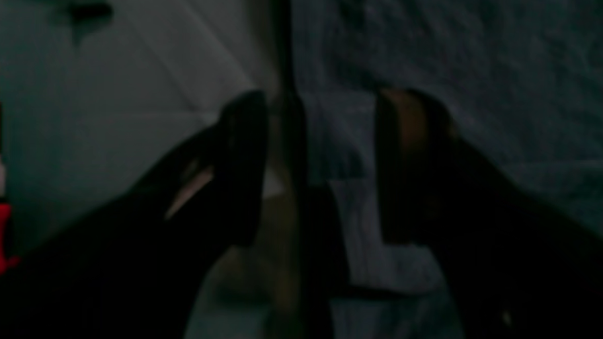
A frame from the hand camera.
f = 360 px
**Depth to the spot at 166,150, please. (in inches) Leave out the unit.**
6.8

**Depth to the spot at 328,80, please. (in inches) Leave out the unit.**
7.0

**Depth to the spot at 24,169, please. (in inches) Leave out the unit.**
6.6

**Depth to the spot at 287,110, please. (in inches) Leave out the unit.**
7.0

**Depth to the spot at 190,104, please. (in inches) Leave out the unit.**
6.8

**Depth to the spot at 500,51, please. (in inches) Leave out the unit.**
7.2

